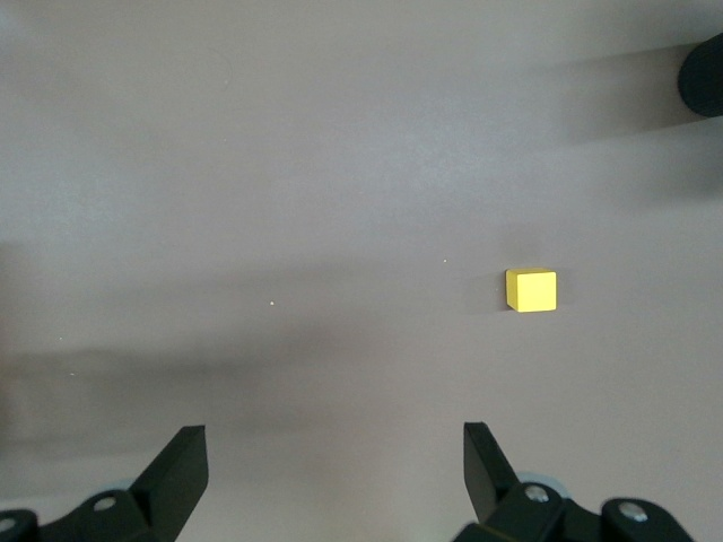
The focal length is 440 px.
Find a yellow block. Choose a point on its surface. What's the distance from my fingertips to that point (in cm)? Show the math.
Where the fingertips would meet: at (335, 431), depth ≈ 16.4 cm
Yellow block: at (531, 287), depth ≈ 55.5 cm
Forward = object depth - fingertip depth = 55.5 - 16.4 = 39.1 cm
Right of the fingertips ≈ 22.4 cm
Down from the fingertips ≈ -4.1 cm
Total distance = sqrt(forward^2 + right^2 + down^2) = sqrt(39.1^2 + 22.4^2 + (-4.1)^2) = 45.2 cm
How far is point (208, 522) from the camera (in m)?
0.665
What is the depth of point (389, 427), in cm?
63.7
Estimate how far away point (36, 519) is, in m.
0.105
